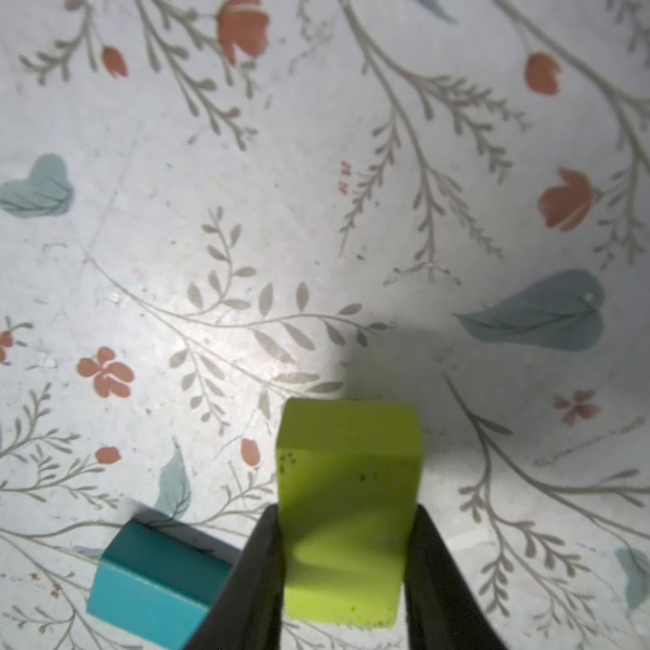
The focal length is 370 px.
Quick one: lateral offset from the jaws to the teal brick @ 160,574 in centimetres? A rough figure will do.

Left: 6 centimetres.

how much to move the arm left or right and up or down so it lines up with the small lime block @ 349,462
I need it in centimetres. A rough figure will do.

Left: 0 centimetres, up: 3 centimetres.

Homework: in the wrist camera image, how far above or below the gripper axis is the teal brick @ 160,574 in centimetres? A rough figure will do.

Down: 3 centimetres.

